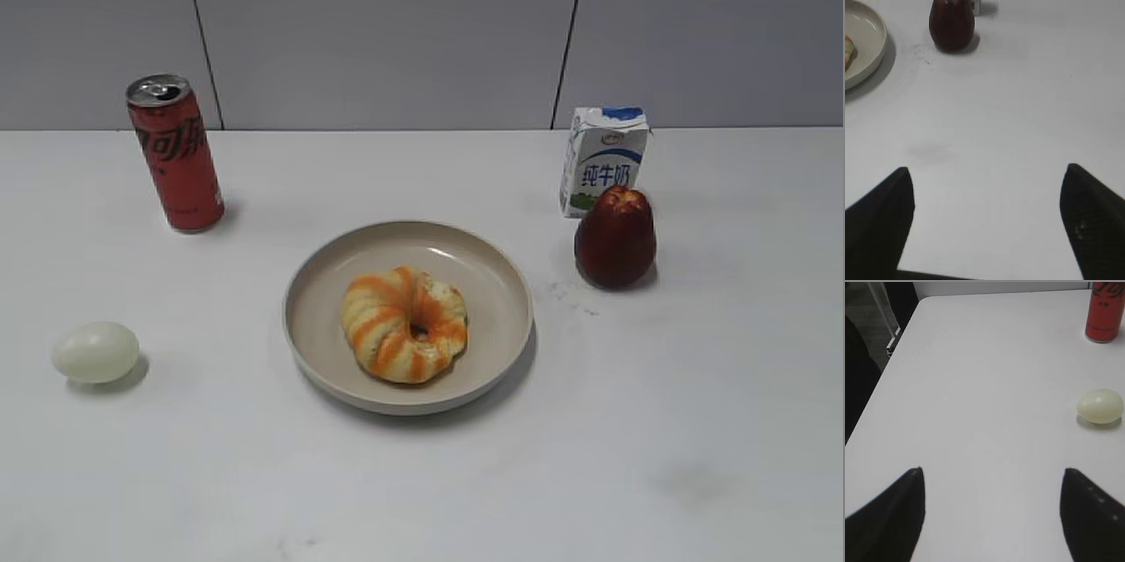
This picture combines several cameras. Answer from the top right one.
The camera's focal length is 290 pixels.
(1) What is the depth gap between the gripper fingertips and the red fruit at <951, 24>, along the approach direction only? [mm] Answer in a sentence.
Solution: The fingertips would draw even with the red fruit at <951, 24> after a forward move of 376 millimetres.
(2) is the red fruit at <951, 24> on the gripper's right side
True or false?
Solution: false
